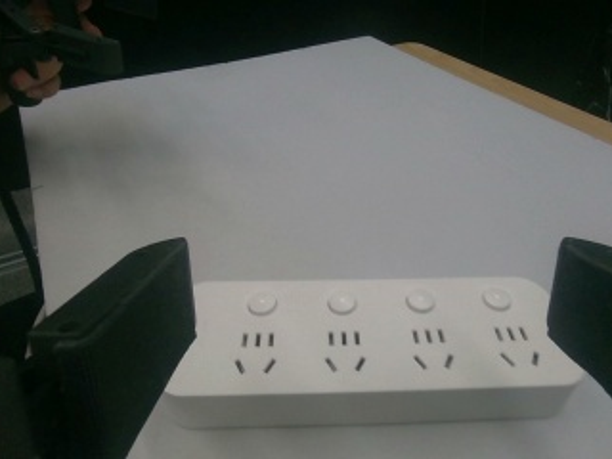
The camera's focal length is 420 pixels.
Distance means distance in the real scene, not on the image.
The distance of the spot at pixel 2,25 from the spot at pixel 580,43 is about 86.5in.
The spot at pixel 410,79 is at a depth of 21.7in.
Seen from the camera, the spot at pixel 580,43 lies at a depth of 70.4in.
